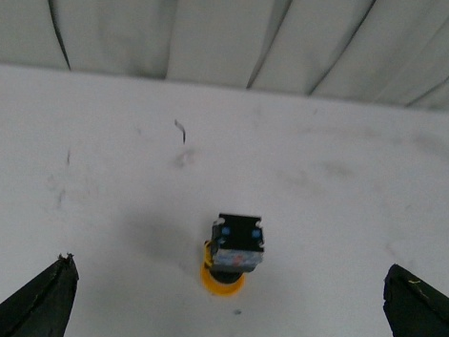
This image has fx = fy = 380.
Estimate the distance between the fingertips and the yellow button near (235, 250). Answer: 164 mm
